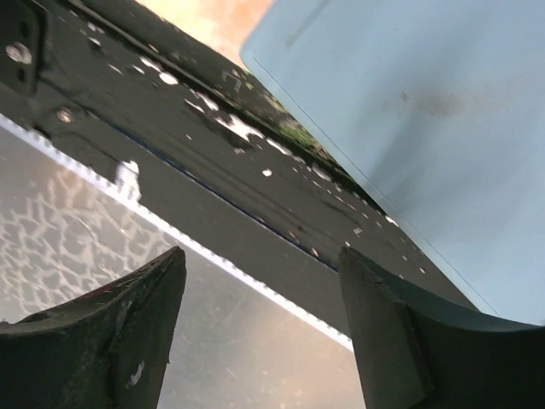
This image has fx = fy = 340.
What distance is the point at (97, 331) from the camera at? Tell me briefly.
The depth of the point at (97, 331) is 7.2 centimeters.
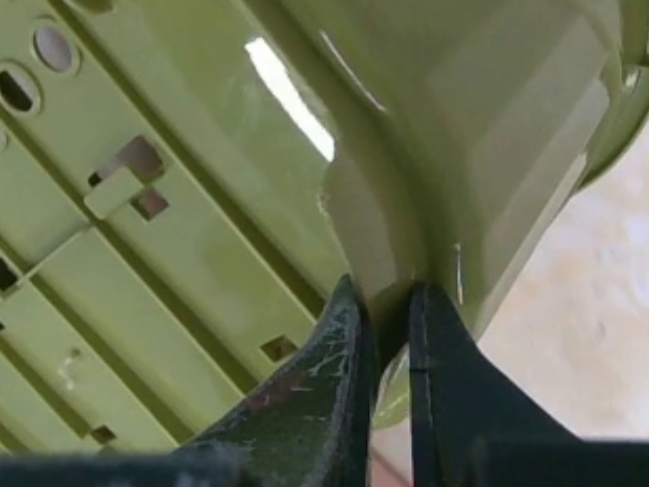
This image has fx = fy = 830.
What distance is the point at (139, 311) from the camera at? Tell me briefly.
The depth of the point at (139, 311) is 18.9 centimeters.
